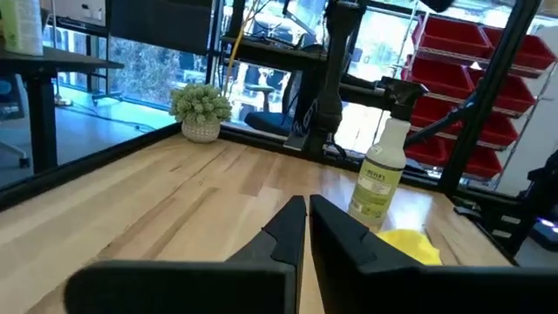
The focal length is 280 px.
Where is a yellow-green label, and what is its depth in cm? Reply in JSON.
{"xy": [378, 175], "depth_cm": 46.3}
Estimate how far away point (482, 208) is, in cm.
72.9
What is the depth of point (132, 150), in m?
0.576
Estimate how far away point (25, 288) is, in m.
0.255
